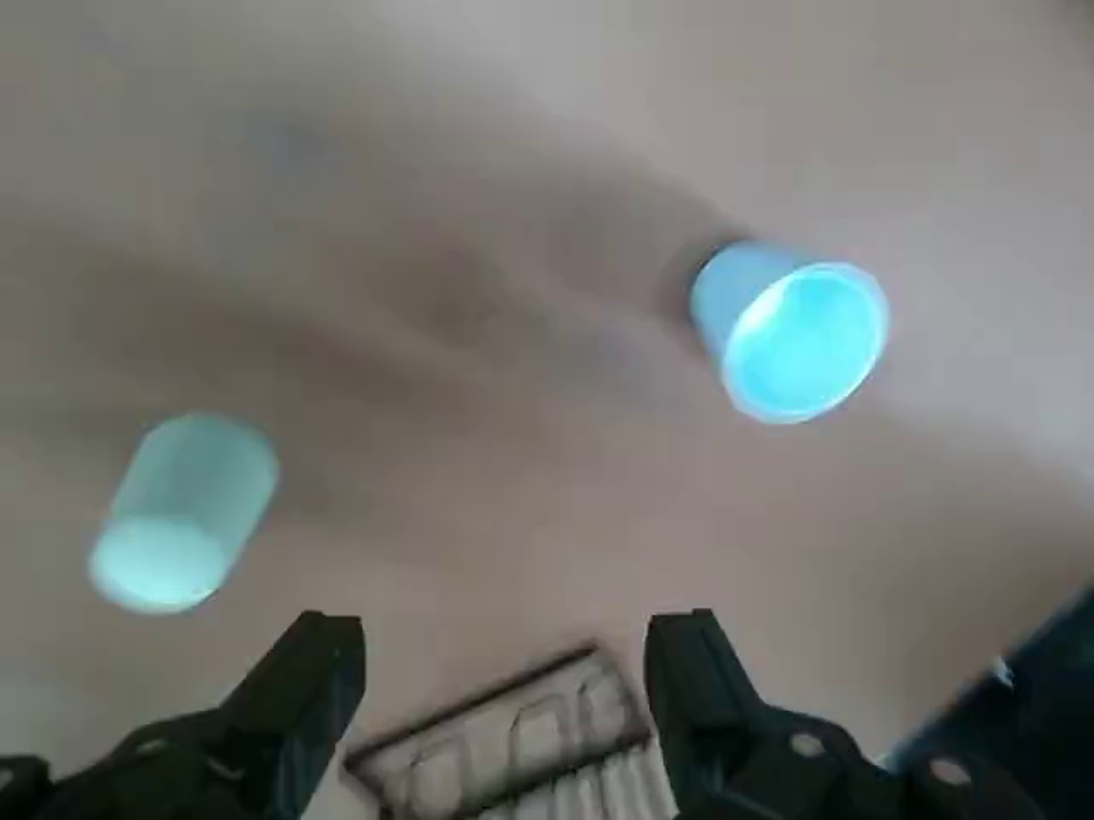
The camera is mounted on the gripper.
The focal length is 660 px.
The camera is 13 inches above the work surface.
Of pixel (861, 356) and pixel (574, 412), pixel (574, 412) is lower.
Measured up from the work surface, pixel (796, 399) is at 3 inches.
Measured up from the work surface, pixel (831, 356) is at 2 inches.
